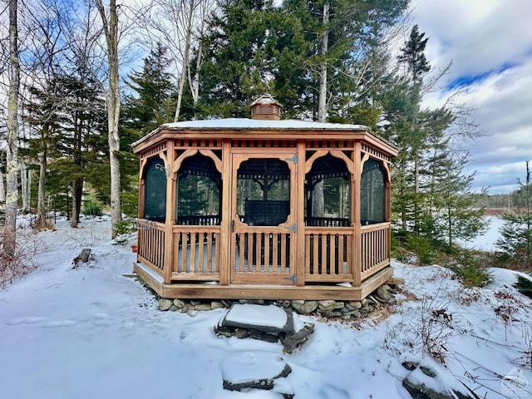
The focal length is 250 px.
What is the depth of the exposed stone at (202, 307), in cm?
396.9
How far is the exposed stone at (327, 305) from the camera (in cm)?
393.6
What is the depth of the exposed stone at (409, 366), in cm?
282.8
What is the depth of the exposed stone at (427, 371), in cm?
257.1
